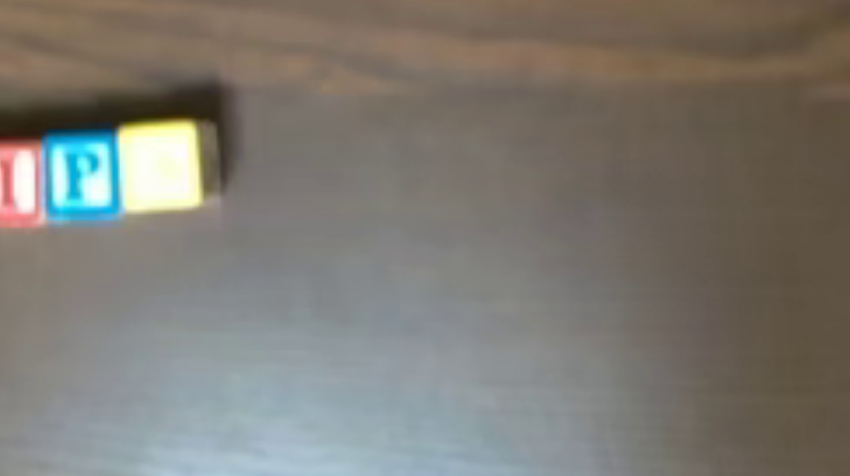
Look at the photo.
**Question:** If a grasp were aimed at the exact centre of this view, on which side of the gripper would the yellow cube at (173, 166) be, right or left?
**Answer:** left

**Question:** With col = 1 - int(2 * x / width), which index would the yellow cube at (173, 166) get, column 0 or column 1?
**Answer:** column 1

